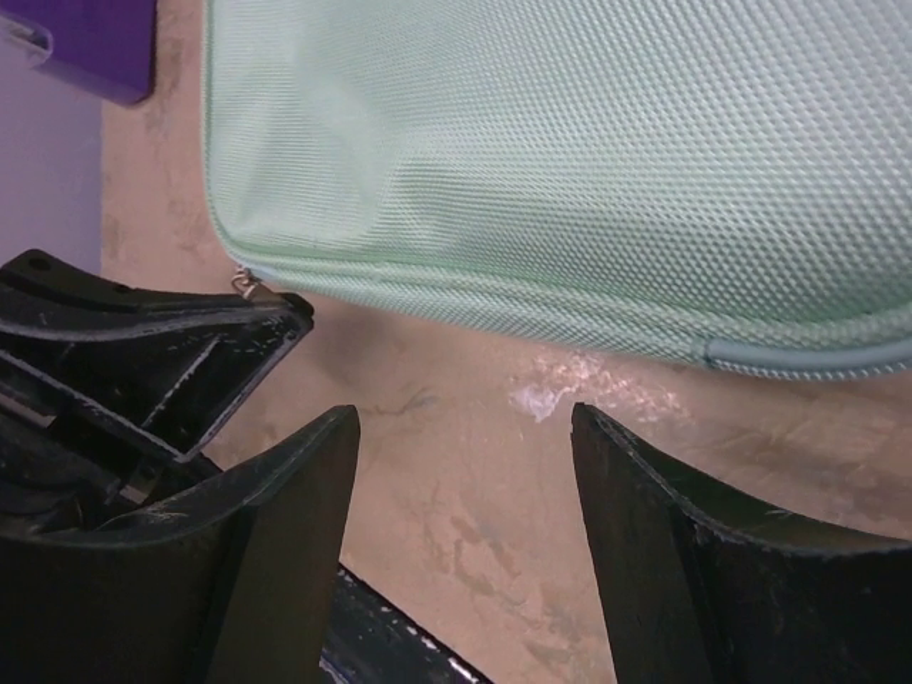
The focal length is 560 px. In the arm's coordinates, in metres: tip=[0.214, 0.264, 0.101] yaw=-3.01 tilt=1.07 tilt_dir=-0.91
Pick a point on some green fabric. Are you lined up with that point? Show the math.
Green fabric: pixel (644, 177)
Going straight down, the gripper lands at: (615, 395)
Error right in the picture ≈ 0.056 m
Error up in the picture ≈ 0.051 m
Picture right, in the arm's axes = (cos(yaw), sin(yaw)) = (cos(-3.01), sin(-3.01)) = (-0.991, -0.131)
Picture up, in the arm's axes = (-sin(yaw), cos(yaw)) = (0.131, -0.991)
Move = error right · picture right + error up · picture up = 0.056 · (-0.991, -0.131) + 0.051 · (0.131, -0.991) = (-0.049, -0.058) m
Target = tip + move = (0.214, 0.264) + (-0.049, -0.058) = (0.165, 0.206) m
Length of the move = √((-0.049)² + (-0.058)²) = 0.076 m
Lined up (within 0.02 m)? 0.076 ≥ 0.02, so no
